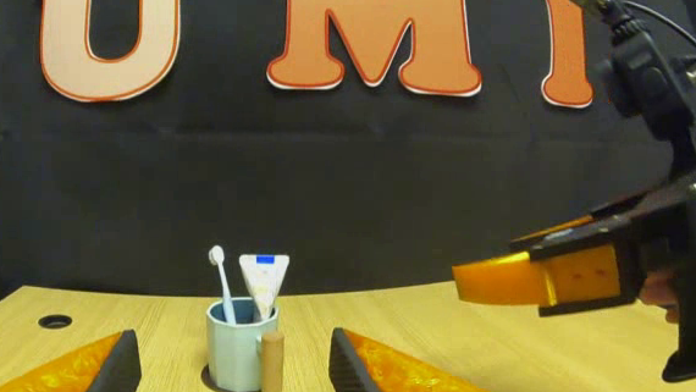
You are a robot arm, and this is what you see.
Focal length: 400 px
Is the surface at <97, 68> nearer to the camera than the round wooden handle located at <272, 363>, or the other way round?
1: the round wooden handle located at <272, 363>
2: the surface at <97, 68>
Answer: 1
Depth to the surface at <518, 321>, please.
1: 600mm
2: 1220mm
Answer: 1
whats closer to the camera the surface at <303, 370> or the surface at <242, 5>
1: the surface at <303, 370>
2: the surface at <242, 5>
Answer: 1
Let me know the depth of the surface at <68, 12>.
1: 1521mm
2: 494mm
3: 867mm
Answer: 2
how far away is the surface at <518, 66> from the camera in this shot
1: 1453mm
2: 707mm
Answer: 2
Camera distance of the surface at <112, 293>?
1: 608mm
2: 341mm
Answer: 1
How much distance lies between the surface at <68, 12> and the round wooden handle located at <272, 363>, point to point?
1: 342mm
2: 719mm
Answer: 2
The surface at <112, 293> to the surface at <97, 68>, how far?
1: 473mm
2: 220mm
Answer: 1
